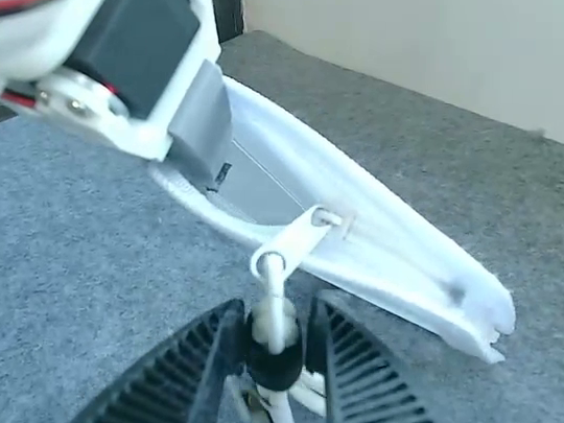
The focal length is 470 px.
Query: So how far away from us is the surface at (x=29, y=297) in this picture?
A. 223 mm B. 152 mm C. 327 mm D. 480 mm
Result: C.
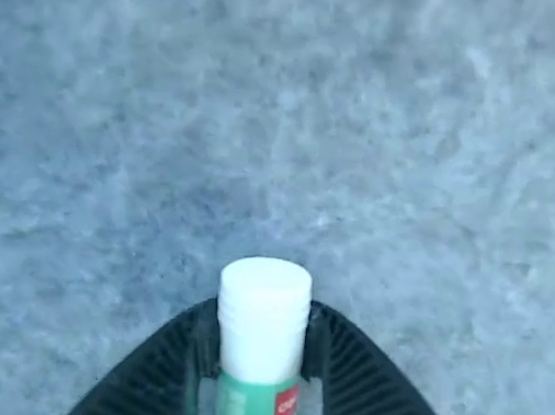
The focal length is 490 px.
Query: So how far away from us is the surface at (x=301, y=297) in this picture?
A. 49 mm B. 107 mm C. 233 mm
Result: B.
